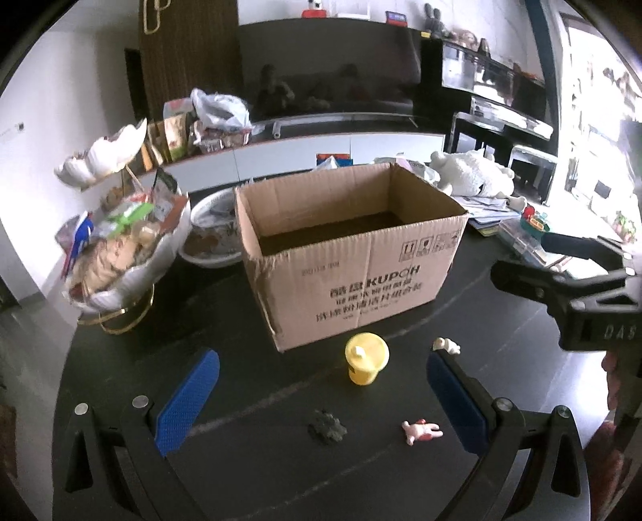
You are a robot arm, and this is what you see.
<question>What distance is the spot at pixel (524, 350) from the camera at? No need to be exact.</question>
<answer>10 inches</answer>
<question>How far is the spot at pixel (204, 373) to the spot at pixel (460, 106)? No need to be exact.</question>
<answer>67 inches</answer>
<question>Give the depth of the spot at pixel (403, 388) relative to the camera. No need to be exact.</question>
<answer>10 inches</answer>
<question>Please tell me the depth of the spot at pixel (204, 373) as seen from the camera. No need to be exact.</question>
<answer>4 inches</answer>
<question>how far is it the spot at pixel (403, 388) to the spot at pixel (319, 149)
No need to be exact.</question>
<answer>51 inches</answer>
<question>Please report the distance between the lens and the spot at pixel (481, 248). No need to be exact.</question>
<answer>16 inches</answer>
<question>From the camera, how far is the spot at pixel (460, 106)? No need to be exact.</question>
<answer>42 inches</answer>
